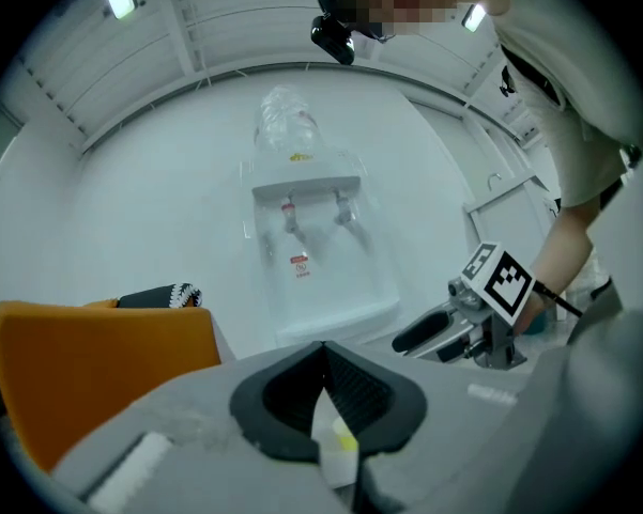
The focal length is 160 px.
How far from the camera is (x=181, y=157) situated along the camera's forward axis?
2.395 ft

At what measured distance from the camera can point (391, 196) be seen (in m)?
0.79

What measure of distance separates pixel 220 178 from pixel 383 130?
1.08 m

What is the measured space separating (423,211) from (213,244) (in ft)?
3.52

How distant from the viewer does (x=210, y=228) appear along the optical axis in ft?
2.16

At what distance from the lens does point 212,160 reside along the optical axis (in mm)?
738

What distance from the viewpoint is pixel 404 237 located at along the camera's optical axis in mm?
742

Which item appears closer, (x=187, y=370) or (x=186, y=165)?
(x=187, y=370)

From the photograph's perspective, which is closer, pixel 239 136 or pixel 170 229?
pixel 170 229

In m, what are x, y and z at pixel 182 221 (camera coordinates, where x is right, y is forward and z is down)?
(-0.695, 0.649, -0.178)

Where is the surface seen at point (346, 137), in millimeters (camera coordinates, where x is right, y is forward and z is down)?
(154, 855, -735)

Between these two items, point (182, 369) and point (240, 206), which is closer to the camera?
point (182, 369)

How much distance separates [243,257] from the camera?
0.65 metres

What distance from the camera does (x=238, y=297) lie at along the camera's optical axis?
0.61 metres

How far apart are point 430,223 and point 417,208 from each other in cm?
10.8

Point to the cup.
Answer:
[342,438]

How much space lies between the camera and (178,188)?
0.68 m

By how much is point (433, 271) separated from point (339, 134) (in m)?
0.96
